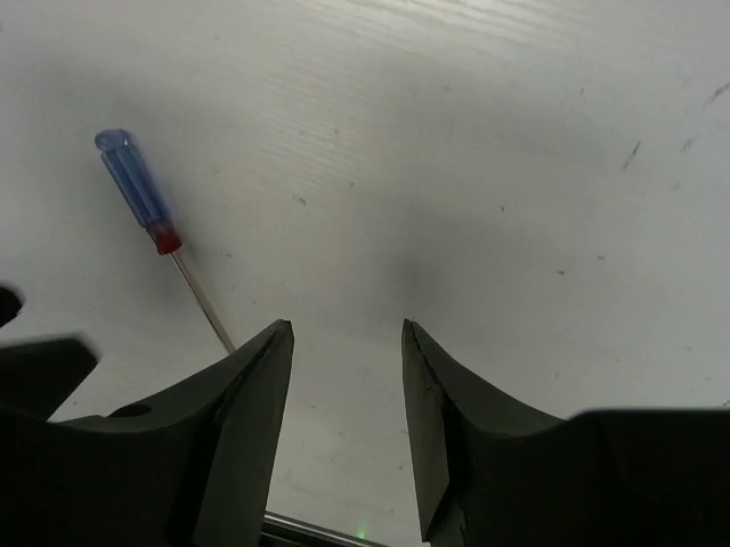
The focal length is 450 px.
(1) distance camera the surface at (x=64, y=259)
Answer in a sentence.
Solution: It's about 0.292 meters away.
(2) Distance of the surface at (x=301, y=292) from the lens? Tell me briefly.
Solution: Depth: 0.281 meters.
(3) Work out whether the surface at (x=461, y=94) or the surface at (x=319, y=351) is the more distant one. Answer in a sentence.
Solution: The surface at (x=319, y=351) is more distant.
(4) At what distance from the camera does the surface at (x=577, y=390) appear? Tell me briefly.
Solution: 0.288 meters from the camera.
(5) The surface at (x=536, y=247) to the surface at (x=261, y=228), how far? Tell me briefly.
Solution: Close to 0.156 meters.
